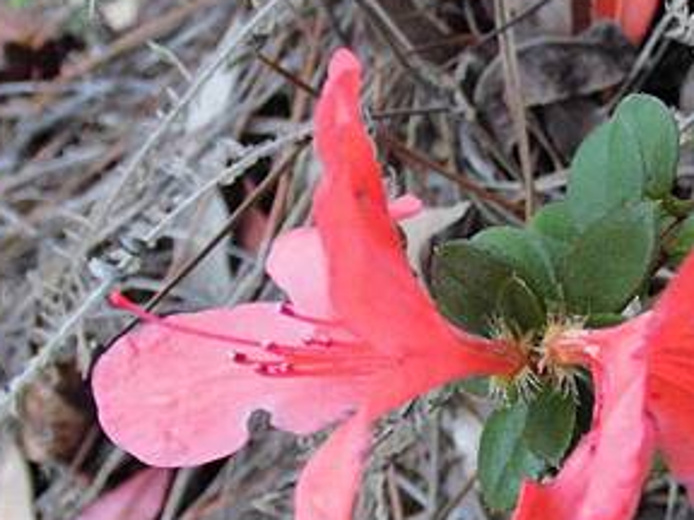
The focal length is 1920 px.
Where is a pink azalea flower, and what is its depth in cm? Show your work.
Position in the image: (302, 345)
Edge pixels: (191, 465), (403, 201)
Size in the image = sqrt((403 - 191)**2 + (465 - 201)**2) = 339 px
True size ~ 4.2 cm
Distance from the camera = focal length * true size / size in the image = 1920 * 4.2 / 339 = 23.8 cm
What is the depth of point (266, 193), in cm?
38.1
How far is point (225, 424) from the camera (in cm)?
25.0
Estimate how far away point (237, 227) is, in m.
0.400
